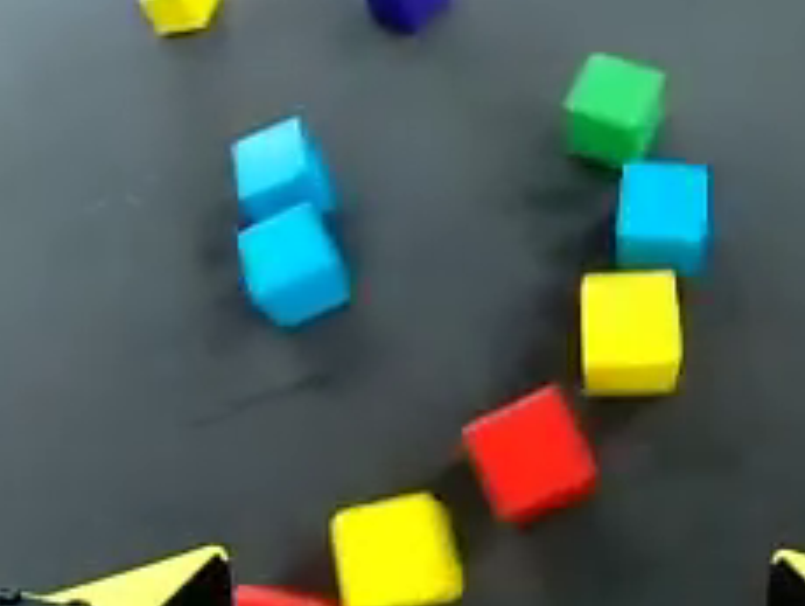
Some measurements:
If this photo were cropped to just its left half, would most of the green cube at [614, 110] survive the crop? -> no
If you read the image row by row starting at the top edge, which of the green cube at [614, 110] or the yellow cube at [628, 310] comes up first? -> the green cube
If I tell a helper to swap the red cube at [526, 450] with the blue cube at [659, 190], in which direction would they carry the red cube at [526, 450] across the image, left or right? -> right
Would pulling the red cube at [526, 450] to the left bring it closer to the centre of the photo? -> yes
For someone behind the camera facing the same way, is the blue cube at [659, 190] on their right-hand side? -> yes
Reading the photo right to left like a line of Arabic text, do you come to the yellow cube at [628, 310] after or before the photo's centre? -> before
